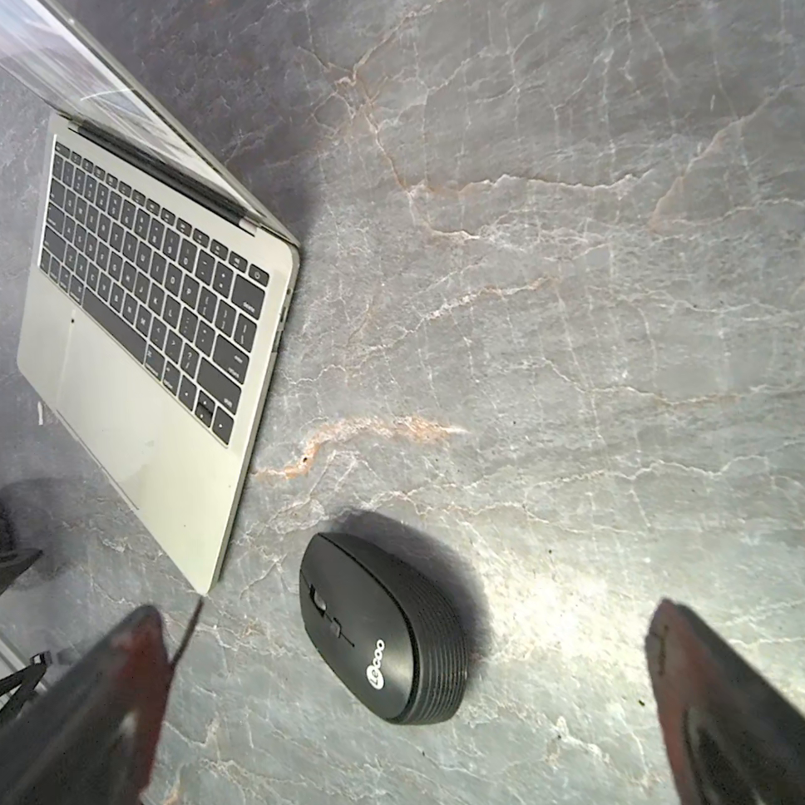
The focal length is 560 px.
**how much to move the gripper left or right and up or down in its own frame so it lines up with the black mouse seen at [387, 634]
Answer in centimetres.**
left 0.9; down 12.6

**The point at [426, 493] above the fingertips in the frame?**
yes

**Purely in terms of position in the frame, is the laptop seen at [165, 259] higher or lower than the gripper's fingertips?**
higher

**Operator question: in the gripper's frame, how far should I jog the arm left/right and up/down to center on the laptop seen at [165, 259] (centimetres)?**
left 15.9; down 4.0

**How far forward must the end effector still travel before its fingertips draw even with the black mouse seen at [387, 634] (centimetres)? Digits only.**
9.4

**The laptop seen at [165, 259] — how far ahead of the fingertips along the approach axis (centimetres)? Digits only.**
27.9

